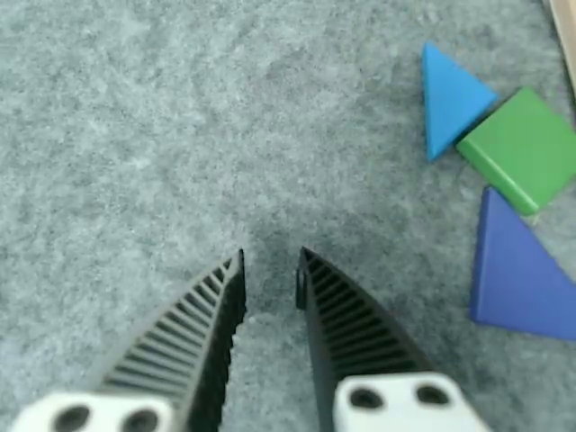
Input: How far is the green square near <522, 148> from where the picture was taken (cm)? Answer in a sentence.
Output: Looking through the camera, the green square near <522, 148> is about 14 centimeters away.
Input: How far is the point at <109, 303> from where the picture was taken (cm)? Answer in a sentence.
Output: Looking through the camera, the point at <109, 303> is about 15 centimeters away.
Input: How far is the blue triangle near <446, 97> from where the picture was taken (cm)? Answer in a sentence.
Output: Looking through the camera, the blue triangle near <446, 97> is about 15 centimeters away.
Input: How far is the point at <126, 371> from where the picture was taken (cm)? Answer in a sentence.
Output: Looking through the camera, the point at <126, 371> is about 8 centimeters away.
